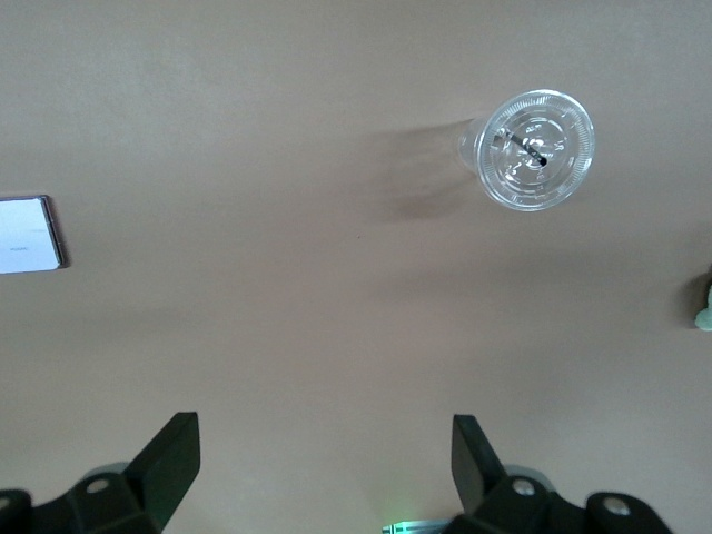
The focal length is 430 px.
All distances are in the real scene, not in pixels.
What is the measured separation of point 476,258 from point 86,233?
472 mm

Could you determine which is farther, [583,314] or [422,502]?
[422,502]

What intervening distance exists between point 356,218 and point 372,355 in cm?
18.7

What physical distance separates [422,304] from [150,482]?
18.09 inches

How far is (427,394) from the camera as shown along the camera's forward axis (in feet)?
1.965

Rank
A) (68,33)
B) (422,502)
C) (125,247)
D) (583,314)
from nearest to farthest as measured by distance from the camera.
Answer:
(68,33)
(125,247)
(583,314)
(422,502)

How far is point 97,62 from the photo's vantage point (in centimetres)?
44.8

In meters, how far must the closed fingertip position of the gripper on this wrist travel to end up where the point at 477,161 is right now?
0.271

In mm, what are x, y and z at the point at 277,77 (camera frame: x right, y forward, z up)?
(-87, 460, 205)

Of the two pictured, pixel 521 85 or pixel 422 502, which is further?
pixel 422 502

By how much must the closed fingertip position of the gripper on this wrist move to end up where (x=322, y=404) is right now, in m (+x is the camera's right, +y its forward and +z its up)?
(-0.040, 0.434, -0.129)

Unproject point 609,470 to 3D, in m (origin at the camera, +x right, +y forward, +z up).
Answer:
(0.386, 0.657, -0.311)

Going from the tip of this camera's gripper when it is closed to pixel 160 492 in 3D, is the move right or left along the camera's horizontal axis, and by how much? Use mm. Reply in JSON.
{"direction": "left", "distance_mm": 45}

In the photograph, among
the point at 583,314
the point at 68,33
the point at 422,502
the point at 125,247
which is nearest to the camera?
the point at 68,33

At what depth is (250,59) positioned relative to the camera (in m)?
0.453

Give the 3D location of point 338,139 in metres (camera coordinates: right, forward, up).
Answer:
(-0.023, 0.483, 0.145)

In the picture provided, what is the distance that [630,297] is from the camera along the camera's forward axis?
22.13 inches

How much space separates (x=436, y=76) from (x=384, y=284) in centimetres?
24.7

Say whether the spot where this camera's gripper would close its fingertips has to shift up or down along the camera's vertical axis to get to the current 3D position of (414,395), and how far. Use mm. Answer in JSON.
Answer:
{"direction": "down", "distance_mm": 117}

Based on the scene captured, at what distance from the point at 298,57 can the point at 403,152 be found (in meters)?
0.151

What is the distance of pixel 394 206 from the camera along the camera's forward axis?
51.0cm

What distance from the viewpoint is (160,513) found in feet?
0.400

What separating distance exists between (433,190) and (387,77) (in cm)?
13.5

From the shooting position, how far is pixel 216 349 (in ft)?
1.848

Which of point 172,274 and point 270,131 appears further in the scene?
point 172,274

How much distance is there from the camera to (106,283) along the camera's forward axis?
0.528 metres

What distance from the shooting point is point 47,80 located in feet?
1.481
